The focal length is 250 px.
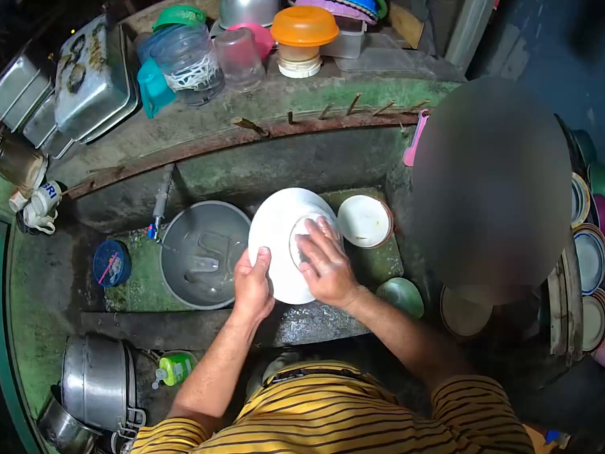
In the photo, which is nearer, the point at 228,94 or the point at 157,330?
the point at 228,94

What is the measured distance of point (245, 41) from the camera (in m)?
0.36

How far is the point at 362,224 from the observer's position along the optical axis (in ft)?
3.02

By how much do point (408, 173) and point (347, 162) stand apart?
20.4 cm

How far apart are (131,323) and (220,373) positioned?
23.69 inches

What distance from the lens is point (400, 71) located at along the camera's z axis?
0.45 metres

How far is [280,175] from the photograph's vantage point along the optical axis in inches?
31.46

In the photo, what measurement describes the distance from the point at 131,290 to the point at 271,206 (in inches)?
36.25

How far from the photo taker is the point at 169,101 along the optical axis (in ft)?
1.44

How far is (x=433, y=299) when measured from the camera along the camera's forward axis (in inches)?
25.53

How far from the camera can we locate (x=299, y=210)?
44.9 cm

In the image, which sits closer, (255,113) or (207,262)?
(255,113)

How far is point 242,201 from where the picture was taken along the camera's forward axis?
35.36 inches

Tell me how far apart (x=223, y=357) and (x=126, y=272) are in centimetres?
89.8

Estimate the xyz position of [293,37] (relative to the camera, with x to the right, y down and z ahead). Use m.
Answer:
(-0.013, -0.317, 0.325)

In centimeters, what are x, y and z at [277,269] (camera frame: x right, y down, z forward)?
(-4.4, 7.4, 42.5)

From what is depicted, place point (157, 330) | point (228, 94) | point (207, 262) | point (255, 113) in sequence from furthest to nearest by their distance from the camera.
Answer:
point (207, 262)
point (157, 330)
point (255, 113)
point (228, 94)

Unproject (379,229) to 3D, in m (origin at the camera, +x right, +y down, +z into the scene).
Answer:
(0.297, 0.008, 0.923)

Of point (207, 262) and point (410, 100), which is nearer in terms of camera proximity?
point (410, 100)

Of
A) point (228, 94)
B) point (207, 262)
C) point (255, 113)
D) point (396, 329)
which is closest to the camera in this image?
point (396, 329)

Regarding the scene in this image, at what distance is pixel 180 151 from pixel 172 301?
650 millimetres

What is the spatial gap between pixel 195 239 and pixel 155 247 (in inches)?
10.02

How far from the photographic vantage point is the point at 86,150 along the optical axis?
1.513 feet
